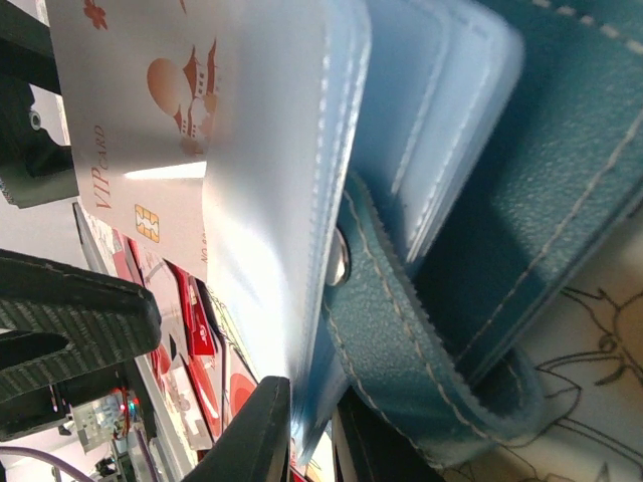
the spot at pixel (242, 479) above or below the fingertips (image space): below
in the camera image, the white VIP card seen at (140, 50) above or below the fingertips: above
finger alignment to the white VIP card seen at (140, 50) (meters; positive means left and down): (0.040, -0.070)
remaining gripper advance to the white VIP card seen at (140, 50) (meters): 0.030
